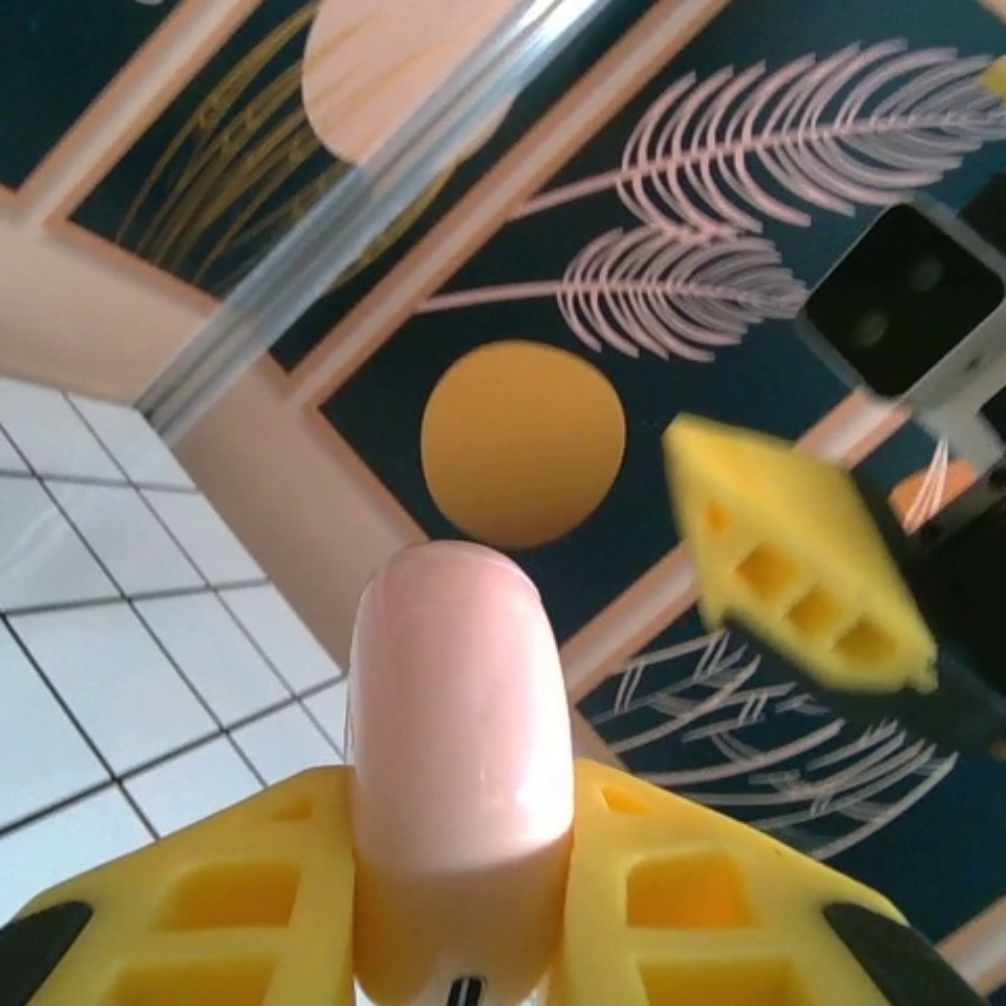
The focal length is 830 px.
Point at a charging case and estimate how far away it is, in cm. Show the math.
Pixel: (457, 755)
Edge pixels: (351, 773), (573, 773)
Size in pixels = 573 - 351 = 222 px
Real size ~ 2.0 cm
Distance = focal length * real size / size in pixels = 830 * 2.0 / 222 = 7.5 cm
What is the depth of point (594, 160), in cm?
70.8
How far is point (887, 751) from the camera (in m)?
0.634
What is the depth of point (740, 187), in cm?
67.6
